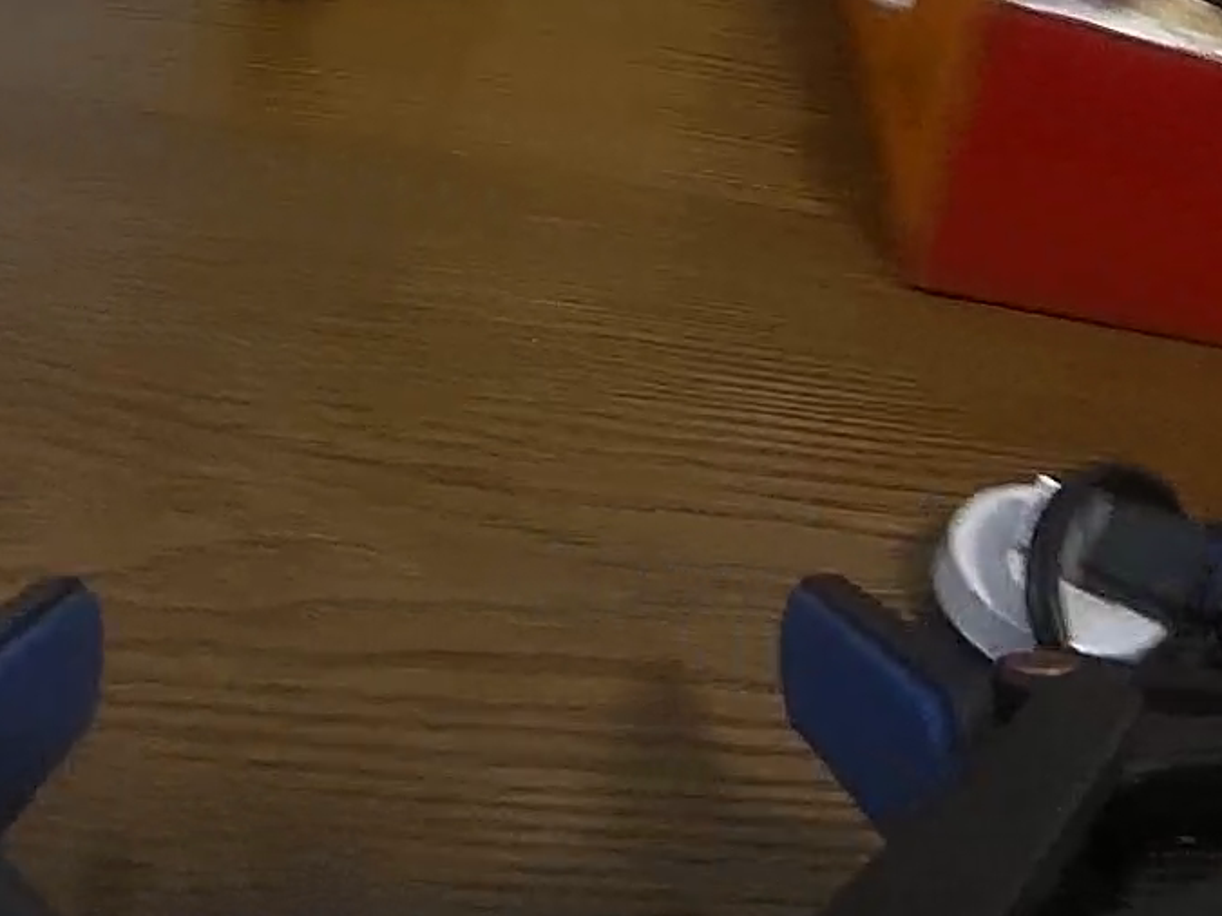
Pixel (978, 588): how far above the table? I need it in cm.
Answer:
1.9 cm
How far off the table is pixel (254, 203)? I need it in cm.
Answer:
0.0 cm
